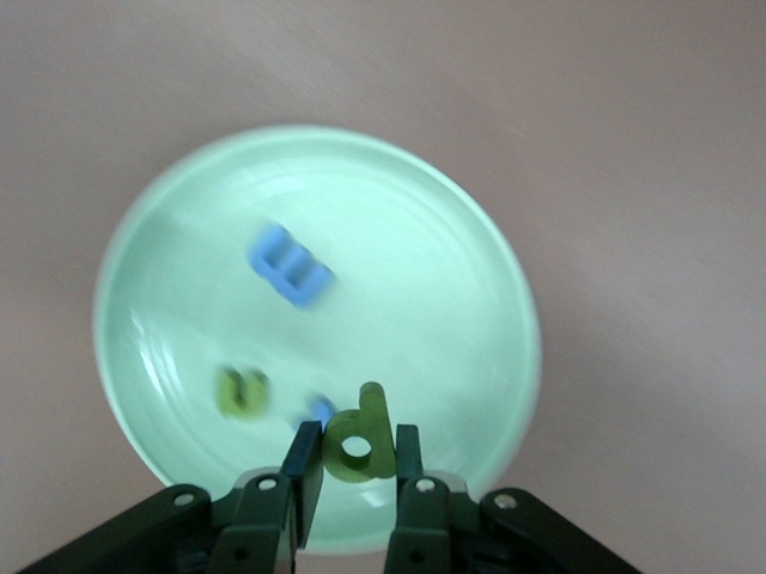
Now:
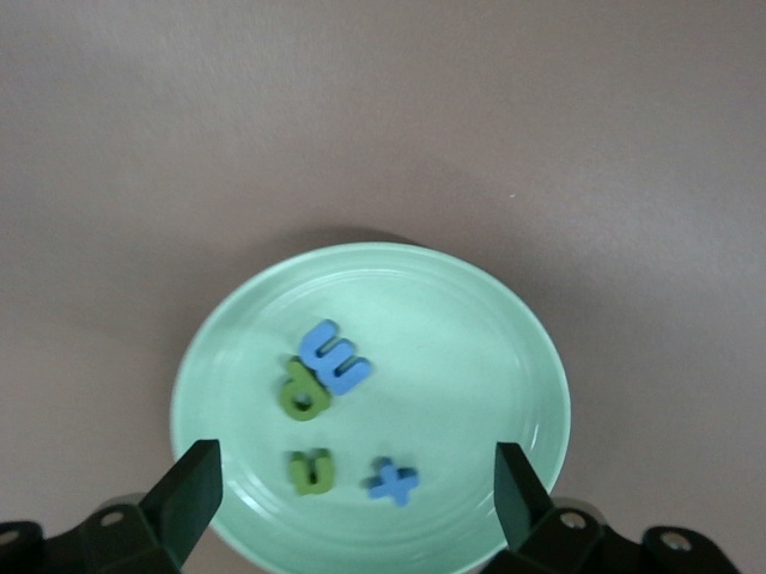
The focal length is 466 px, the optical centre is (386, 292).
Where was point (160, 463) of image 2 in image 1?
[88, 349]
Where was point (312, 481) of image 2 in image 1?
[239, 403]
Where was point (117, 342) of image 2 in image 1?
[73, 205]
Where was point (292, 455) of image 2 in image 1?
[226, 371]
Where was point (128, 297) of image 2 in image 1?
[95, 158]
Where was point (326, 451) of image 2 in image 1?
[262, 374]
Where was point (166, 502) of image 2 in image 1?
on the gripper
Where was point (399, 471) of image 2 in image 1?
[335, 414]
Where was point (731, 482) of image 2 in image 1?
[700, 517]
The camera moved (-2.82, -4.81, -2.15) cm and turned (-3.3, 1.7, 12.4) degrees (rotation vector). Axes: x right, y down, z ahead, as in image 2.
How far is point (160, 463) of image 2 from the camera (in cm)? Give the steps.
Same point in image 1: (88, 349)
Lens distortion: small
With the camera's turn undone = (88, 349) rotated by (3.3, -1.7, -12.4) degrees = (88, 388)
Parallax in y = 388 - 463 = -75 px
Pixels from centre = 388 - 292 = 96 px
Depth = (focal length * move down - pixels from centre * move ahead) / parallax = (466 * (-4.81) - 96 * (-2.15)) / (-75) = (-2241.46 - (-206.4)) / (-75) = -2035.06 / (-75) = 27.1 cm
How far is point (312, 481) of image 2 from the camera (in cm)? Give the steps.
Same point in image 1: (239, 403)
Lens distortion: small
With the camera's turn undone = (239, 403) rotated by (3.3, -1.7, -12.4) degrees = (250, 406)
Parallax in y = 406 - 481 = -75 px
Pixels from centre = 406 - 292 = 114 px
Depth = (focal length * move down - pixels from centre * move ahead) / parallax = (466 * (-4.81) - 114 * (-2.15)) / (-75) = (-2241.46 - (-245.1)) / (-75) = -1996.36 / (-75) = 26.6 cm
